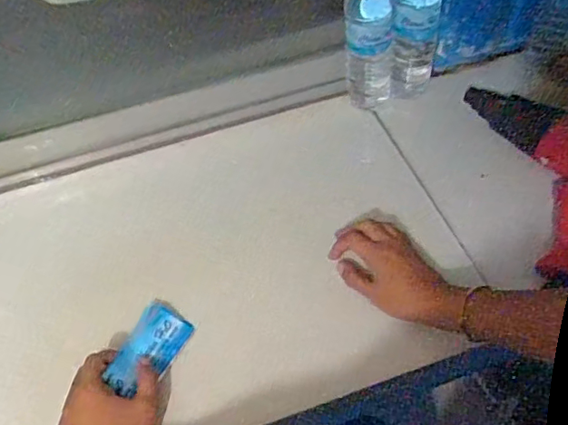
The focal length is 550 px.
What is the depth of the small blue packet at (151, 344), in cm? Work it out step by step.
Edge pixels: (176, 309), (117, 395)
Actual size ≈ 10.8 cm
Size in pixels = √((176 − 117)² + (395 − 309)²) = 104 px
Depth = focal length × actual size / size in pixels = 550 × 10.8 / 104 = 57.1 cm
